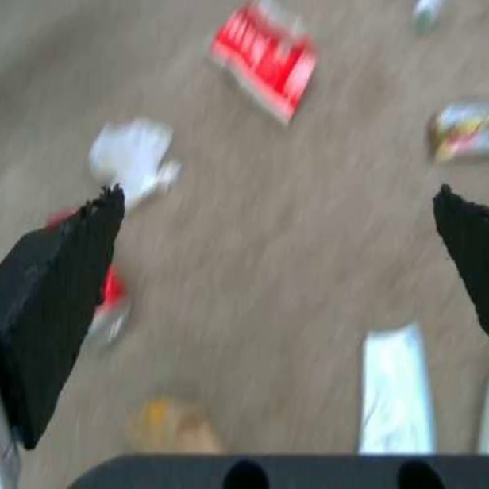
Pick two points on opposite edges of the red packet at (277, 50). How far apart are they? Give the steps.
Real size ≈ 11.5 cm
Opposite edges: (241, 87), (302, 26)
Size in pixels = √((302 - 241)² + (87 - 26)²) = 86 px
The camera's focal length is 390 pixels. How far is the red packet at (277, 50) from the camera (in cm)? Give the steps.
Depth = focal length × real size / size in pixels = 390 × 11.5 / 86 = 52.2 cm
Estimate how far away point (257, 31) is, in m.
0.521
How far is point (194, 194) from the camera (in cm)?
45.5
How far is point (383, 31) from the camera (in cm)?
53.5
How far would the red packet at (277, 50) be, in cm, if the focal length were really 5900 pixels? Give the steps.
Depth = focal length × real size / size in pixels = 5900 × 11.5 / 86 = 789.0 cm
